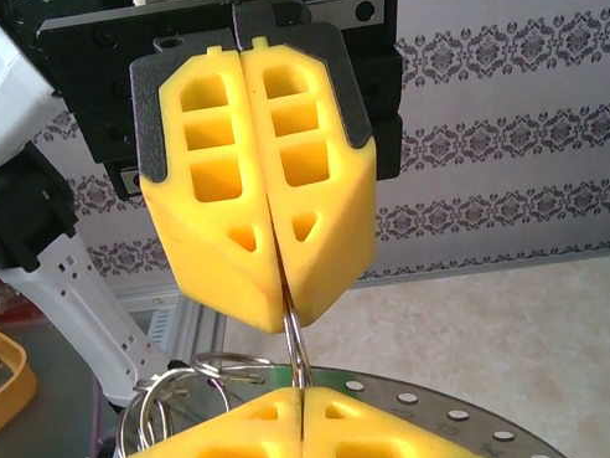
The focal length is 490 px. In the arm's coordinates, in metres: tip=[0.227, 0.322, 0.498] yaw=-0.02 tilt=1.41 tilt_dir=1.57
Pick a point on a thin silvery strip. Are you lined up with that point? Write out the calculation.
Thin silvery strip: at (296, 348)
Spot straight below the gripper: below the image
Offset right in the image ≈ 0.000 m
Offset up in the image ≈ 0.009 m
Image right, in the arm's axes = (cos(yaw), sin(yaw)) = (cos(-0.02), sin(-0.02)) = (1.000, -0.020)
Image up, in the arm's axes = (-sin(yaw), cos(yaw)) = (0.020, 1.000)
Move = offset right × image right + offset up × image up = 0.000 × (1.000, -0.020) + 0.009 × (0.020, 1.000) = (0.000, 0.009) m
Target = tip + move = (0.227, 0.322) + (0.000, 0.009) = (0.227, 0.331) m
Distance to move = √(0.000² + 0.009²) = 0.009 m
Lined up (within 0.02 m)? 0.009 < 0.02, so yes
